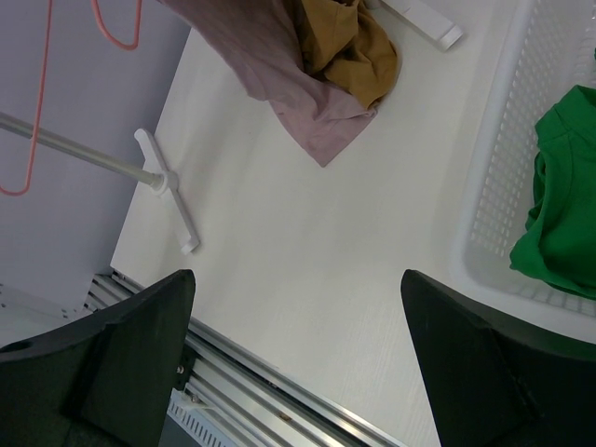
Does the part of the white basket at (547, 56) lie within pixel columns width / 2 to width?
A. yes
B. no
A
Would lifting the white basket at (547, 56) straight up in the picture leave it on the left side of the image?
A. no
B. yes
A
To push the green garment at (555, 253) off the farther of the photo's left and right edges, which side of it do I poke, right or left?
A. left
B. right
B
